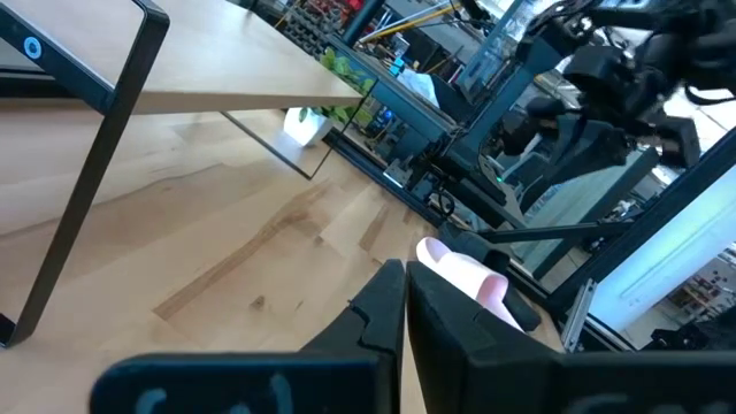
Which has the lower depth value, point (x=293, y=346) or point (x=120, y=115)? point (x=120, y=115)
the depth at point (x=73, y=18) (centimeters)? 16.8 cm
Calculate the distance from point (x=73, y=18) to point (x=251, y=206). (in centimeters) 21.9 cm
I need the depth offset of point (x=251, y=206) relative to point (x=200, y=273), please. (in centimeters) 10.3 cm
What's nearer the camera in this picture, point (x=587, y=146) or point (x=220, y=32)? point (x=220, y=32)
